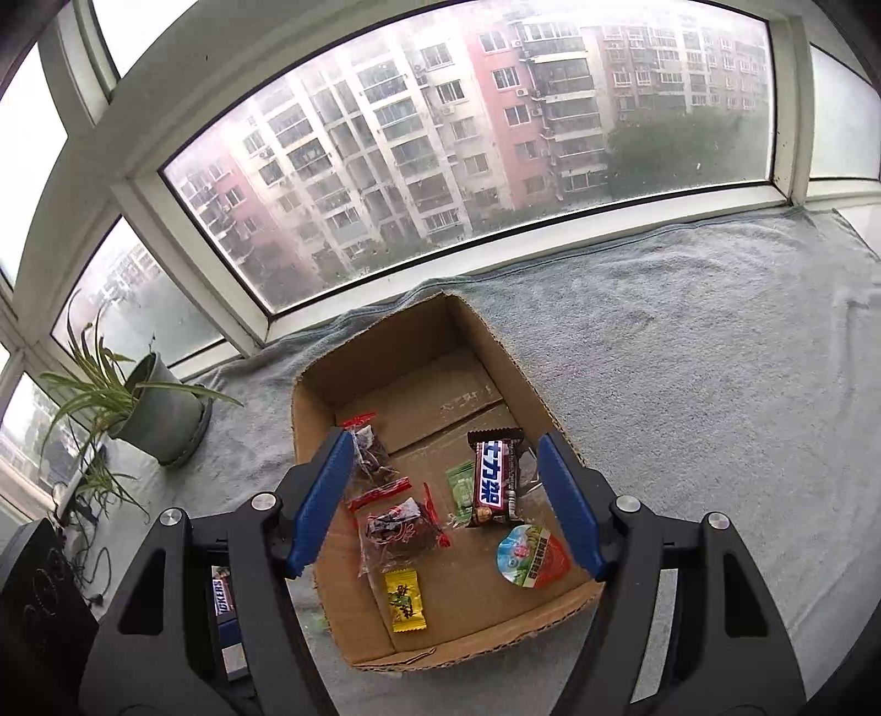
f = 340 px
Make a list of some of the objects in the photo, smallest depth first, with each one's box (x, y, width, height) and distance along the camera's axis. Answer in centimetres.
1. yellow candy packet: [384, 569, 43, 63]; 17.9 cm
2. red clear snack package: [349, 478, 101, 98]; 19.7 cm
3. green candy packet: [445, 460, 30, 67]; 24.1 cm
4. red clear snack package: [340, 413, 60, 95]; 24.6 cm
5. cardboard box: [292, 294, 308, 377]; 31.5 cm

